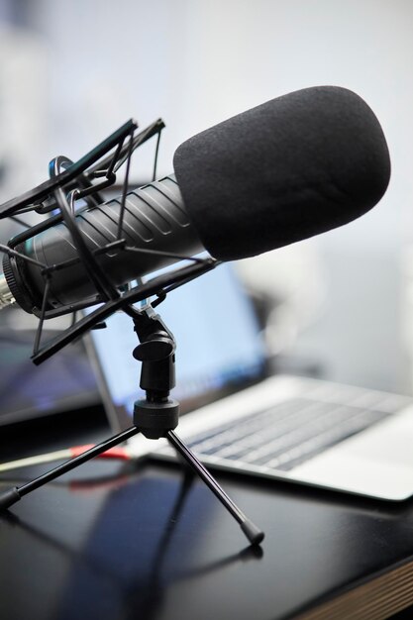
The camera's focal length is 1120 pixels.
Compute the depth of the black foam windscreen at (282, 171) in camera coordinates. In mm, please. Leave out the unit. 673
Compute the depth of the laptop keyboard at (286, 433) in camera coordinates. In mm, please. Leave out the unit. 959
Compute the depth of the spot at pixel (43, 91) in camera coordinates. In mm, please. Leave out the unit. 1161
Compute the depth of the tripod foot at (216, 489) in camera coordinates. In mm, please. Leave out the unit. 756
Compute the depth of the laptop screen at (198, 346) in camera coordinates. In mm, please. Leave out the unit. 1106
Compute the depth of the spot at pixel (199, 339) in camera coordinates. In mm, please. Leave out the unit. 1112
